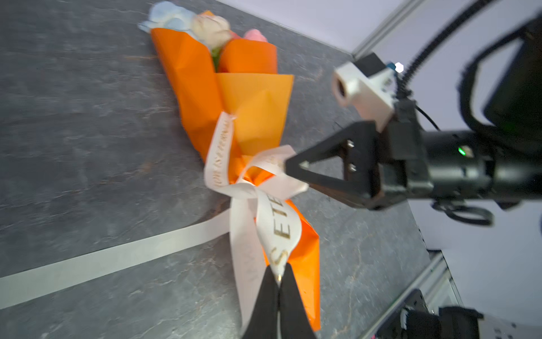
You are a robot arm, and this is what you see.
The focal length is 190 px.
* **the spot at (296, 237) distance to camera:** 10.1 centimetres.
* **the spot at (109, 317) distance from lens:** 20.3 centimetres.
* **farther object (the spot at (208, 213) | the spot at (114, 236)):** The spot at (208, 213).
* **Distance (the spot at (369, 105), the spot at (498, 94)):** 8.9 centimetres.
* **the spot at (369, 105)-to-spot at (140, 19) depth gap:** 12.5 centimetres.
